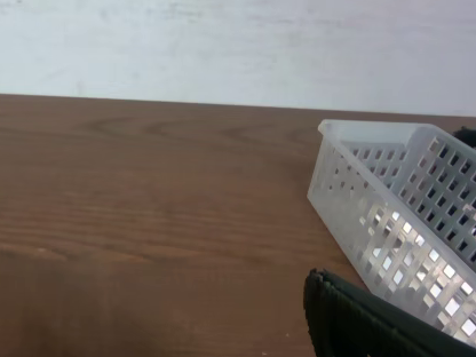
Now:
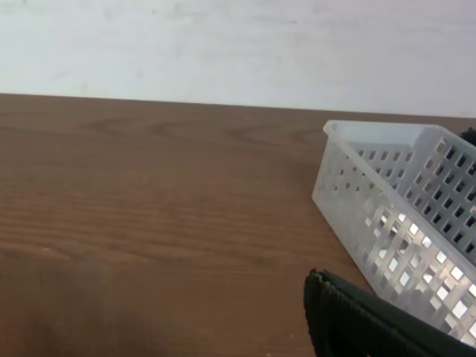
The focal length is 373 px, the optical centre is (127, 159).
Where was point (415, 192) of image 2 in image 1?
[409, 191]
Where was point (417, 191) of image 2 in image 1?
[410, 190]
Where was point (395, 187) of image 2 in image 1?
[389, 185]
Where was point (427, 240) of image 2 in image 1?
[420, 239]
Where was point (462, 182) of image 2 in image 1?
[455, 180]
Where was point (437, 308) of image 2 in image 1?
[430, 306]
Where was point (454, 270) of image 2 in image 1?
[447, 268]
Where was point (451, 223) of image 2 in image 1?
[444, 221]
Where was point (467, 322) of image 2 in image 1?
[460, 319]
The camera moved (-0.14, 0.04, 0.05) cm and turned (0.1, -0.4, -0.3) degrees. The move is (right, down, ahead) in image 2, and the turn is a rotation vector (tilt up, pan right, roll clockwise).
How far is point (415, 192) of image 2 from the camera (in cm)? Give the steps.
Same point in image 1: (409, 191)
Lens distortion: small
With the camera's turn undone = (409, 191) rotated by (-0.1, 0.4, 0.3) degrees = (413, 193)
Shift in x = 413 − 415 = -2 px, too small to triangulate
Estimated depth ≈ 39.3 cm
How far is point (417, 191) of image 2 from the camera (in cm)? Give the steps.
Same point in image 1: (410, 190)
Lens distortion: small
With the camera's turn undone = (410, 190) rotated by (-0.1, 0.4, 0.3) degrees = (414, 192)
Shift in x = 414 − 417 = -3 px, too small to triangulate
Estimated depth ≈ 39.1 cm
